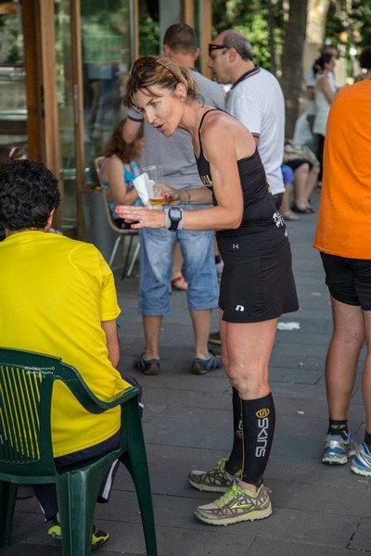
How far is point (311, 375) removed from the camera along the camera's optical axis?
29.9ft

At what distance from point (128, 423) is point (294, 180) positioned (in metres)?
15.0

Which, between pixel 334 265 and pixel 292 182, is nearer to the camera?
pixel 334 265

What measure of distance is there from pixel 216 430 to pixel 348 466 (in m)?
0.92

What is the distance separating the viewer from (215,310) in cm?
1190

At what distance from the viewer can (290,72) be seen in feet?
83.4

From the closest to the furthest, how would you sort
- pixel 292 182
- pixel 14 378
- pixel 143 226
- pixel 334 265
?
pixel 14 378 → pixel 143 226 → pixel 334 265 → pixel 292 182

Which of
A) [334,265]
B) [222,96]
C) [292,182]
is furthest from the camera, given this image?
[292,182]

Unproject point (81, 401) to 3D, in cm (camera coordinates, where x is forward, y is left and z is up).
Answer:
(470, 32, -39)

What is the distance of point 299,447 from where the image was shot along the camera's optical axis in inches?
287

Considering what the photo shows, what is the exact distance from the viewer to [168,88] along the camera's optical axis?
5.72 metres

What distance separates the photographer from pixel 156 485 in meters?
6.64

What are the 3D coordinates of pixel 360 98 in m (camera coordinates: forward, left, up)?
(6.56, -0.76, 0.78)

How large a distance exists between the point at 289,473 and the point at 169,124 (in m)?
1.87

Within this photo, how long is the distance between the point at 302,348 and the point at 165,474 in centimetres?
340

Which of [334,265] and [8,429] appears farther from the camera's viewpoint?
[334,265]

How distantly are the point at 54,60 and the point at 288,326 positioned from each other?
3.26 metres

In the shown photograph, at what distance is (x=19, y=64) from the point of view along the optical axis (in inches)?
498

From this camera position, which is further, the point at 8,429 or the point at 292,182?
the point at 292,182

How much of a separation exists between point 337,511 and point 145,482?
1194 millimetres

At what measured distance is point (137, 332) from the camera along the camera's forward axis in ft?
35.5

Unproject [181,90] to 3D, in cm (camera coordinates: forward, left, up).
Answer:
(573, 2, 71)

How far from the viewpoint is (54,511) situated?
5208 mm
